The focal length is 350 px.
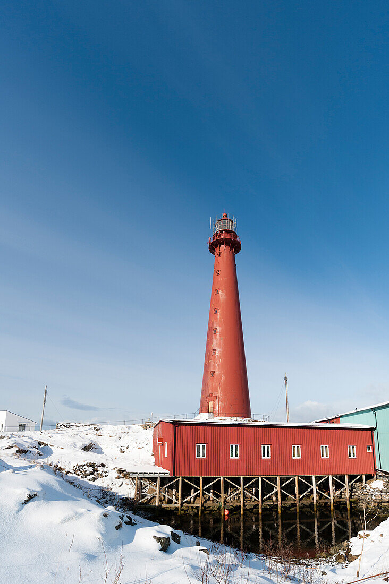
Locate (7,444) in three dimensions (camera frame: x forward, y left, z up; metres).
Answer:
(29.70, 15.80, -12.84)

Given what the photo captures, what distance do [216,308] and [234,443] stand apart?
11921mm

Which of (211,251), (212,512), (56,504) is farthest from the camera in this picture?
(211,251)

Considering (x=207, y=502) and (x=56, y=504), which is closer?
(x=56, y=504)

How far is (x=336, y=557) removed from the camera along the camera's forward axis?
15.6 metres

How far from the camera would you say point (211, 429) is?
86.2 feet

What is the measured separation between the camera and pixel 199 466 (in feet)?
83.8

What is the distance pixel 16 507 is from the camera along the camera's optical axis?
1014 cm

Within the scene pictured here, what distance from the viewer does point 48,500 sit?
1120cm

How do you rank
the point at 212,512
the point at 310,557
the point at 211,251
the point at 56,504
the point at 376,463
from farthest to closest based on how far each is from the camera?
the point at 211,251 → the point at 376,463 → the point at 212,512 → the point at 310,557 → the point at 56,504

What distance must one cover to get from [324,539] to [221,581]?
13.3m

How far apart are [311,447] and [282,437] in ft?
8.88

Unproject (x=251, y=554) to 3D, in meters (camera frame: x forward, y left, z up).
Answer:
(15.85, -2.55, -11.80)

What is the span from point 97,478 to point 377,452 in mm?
23377

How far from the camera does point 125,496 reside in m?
25.4

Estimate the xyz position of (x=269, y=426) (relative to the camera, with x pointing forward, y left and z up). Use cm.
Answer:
(2739, -585, -1048)

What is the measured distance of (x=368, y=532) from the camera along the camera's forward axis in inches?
656

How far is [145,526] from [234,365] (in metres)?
18.1

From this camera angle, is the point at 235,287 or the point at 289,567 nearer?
the point at 289,567

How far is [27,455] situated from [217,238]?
25.8 metres

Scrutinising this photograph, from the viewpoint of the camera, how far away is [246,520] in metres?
23.5

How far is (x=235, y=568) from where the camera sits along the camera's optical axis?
1126 cm

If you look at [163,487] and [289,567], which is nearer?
[289,567]
